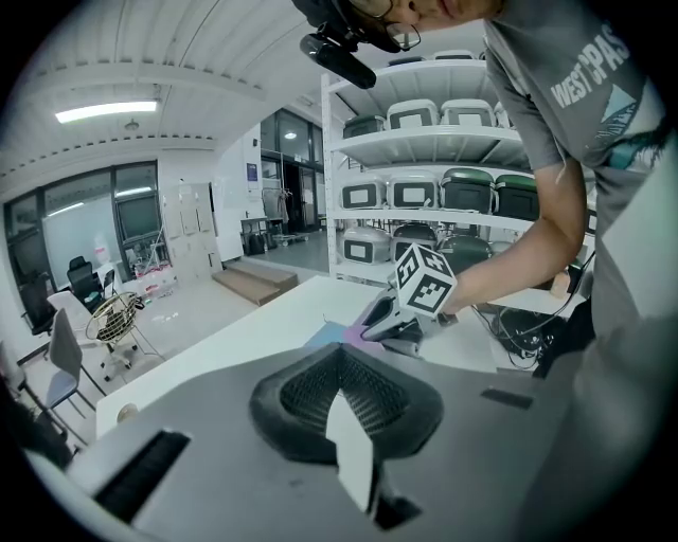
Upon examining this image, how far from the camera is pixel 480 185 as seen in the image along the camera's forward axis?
0.61 m

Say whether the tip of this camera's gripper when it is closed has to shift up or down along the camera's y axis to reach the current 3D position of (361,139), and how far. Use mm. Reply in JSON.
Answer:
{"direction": "up", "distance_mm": 746}

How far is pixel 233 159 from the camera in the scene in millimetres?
2808

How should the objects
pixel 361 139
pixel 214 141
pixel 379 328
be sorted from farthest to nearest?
pixel 214 141, pixel 361 139, pixel 379 328

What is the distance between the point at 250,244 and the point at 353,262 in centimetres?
268.0

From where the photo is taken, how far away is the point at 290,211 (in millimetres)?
4970

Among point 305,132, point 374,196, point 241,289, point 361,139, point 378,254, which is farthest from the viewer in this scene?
point 305,132

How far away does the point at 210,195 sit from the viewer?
2.33 meters

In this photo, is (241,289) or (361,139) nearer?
(361,139)

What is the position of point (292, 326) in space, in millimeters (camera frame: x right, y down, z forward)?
(-117, 144, 371)

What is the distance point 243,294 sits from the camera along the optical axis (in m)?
1.98

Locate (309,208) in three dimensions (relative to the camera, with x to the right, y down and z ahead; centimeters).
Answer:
(-115.7, -228.8, 578.2)

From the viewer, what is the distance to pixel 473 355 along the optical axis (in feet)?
0.80

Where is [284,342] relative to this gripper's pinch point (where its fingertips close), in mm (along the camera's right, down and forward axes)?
(-130, 108, 209)

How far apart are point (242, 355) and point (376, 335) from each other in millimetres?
274

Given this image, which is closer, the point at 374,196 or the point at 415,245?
the point at 415,245

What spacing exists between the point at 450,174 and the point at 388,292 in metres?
0.83

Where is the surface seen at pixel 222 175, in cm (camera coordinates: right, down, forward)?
(-251.8, -200.3, 269.0)

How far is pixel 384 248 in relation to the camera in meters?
1.05

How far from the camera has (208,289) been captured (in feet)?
7.28

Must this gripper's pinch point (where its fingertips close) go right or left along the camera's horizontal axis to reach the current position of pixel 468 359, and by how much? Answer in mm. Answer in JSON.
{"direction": "right", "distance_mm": 244}

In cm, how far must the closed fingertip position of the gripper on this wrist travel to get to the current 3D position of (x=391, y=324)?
16.6

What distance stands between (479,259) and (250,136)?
16.336ft

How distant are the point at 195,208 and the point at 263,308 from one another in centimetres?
312.6

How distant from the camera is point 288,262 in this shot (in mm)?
2541

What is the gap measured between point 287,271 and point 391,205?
1890 millimetres

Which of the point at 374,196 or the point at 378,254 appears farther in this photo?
the point at 378,254
